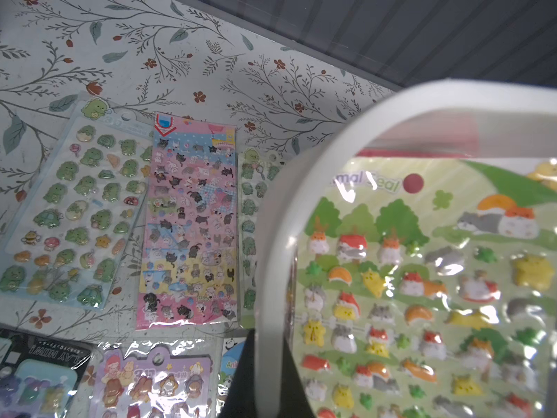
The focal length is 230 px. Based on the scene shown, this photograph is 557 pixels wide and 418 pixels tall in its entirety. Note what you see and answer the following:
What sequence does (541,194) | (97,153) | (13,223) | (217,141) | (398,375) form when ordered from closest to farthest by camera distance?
(541,194) < (398,375) < (13,223) < (97,153) < (217,141)

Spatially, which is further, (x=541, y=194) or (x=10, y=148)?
(x=10, y=148)

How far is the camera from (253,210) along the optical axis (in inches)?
11.11

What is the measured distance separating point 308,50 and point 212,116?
22.9 cm

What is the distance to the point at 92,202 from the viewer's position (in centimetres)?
22.2

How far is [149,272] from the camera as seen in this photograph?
0.730 ft

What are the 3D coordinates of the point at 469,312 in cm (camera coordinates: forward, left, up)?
(13.6, -10.5, -5.4)

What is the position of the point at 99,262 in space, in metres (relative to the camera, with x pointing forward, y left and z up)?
(0.210, 0.168, -0.047)

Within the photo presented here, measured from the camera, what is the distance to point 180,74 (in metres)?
0.298

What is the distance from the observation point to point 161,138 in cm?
26.2

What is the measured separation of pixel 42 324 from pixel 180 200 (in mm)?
151

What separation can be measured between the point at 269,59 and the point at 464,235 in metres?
0.345

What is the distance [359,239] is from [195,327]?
0.191 meters

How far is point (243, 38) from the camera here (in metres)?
0.355

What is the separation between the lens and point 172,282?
0.228m

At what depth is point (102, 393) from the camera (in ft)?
0.612

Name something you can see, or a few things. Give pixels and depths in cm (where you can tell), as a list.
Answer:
- storage box (272, 253)
- cat sheet (191, 224): 25.2 cm
- frog sheet (75, 216): 21.2 cm
- top green sheet (418, 289): 12.9 cm

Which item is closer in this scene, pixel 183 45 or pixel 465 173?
pixel 465 173
